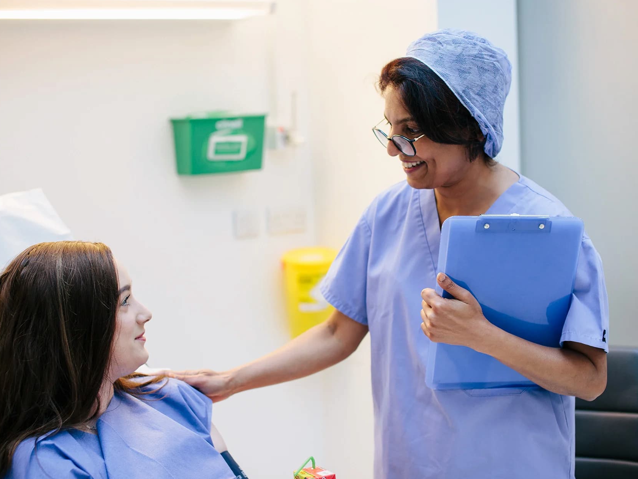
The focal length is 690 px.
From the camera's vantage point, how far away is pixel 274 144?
2474 mm

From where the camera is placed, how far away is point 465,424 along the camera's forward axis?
1344 millimetres

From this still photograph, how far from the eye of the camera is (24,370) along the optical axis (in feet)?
3.83

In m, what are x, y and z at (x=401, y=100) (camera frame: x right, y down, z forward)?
(0.15, -0.26, 1.30)

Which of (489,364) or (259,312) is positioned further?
(259,312)

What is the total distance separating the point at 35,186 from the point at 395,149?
1.23 m

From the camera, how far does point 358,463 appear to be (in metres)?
2.51

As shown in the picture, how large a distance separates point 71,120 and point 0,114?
20cm

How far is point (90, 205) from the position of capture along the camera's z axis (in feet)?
7.04

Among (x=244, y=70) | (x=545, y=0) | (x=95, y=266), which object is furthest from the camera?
(x=244, y=70)

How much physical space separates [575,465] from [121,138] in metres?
1.58

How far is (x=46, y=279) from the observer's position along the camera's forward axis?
1.19 metres

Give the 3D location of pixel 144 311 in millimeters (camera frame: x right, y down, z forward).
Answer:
(-333, 137, 1313)

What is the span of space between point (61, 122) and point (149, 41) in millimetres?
382

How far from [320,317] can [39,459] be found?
147cm

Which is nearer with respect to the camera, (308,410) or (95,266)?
(95,266)

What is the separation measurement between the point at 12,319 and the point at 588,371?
101 centimetres

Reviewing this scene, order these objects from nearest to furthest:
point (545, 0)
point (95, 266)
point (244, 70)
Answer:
1. point (95, 266)
2. point (545, 0)
3. point (244, 70)

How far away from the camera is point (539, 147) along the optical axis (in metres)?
2.03

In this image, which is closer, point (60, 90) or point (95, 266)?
point (95, 266)

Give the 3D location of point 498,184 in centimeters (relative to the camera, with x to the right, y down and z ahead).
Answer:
(36, -11, 138)

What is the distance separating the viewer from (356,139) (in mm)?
2352

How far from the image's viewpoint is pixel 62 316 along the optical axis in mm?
1186
